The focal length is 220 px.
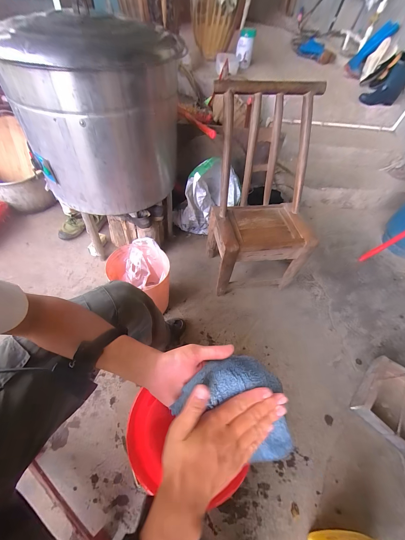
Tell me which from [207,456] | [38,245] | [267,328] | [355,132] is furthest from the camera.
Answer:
[355,132]

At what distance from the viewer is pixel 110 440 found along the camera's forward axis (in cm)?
65.7

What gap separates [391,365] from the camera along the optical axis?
0.902 metres

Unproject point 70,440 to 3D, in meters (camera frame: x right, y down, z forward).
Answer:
(-0.440, 0.571, 0.642)

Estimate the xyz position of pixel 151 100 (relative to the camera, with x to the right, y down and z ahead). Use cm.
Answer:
(-18.2, -56.1, 81.0)

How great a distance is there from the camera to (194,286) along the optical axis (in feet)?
3.571

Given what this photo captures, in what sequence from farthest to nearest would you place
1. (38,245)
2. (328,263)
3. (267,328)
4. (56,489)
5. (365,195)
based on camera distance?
1. (365,195)
2. (328,263)
3. (38,245)
4. (267,328)
5. (56,489)

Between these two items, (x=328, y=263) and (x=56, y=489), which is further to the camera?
(x=328, y=263)

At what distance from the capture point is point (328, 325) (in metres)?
1.040

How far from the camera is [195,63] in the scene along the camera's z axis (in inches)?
64.14

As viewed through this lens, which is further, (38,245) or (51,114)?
(38,245)

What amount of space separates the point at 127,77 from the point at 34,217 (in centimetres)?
94.2

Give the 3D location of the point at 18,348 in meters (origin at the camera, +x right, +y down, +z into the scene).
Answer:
(-0.321, 0.138, 0.346)

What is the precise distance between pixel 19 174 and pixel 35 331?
1.363 meters

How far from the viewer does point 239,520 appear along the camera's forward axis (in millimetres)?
577

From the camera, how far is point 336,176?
68.12 inches

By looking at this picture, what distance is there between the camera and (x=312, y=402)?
0.818 m

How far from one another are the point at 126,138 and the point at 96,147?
0.321 ft

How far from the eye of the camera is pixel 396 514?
0.630m

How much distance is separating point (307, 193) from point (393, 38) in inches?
54.23

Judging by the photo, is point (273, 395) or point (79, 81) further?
point (79, 81)

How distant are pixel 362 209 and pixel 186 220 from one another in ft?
3.967

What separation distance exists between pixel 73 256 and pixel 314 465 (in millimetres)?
1327
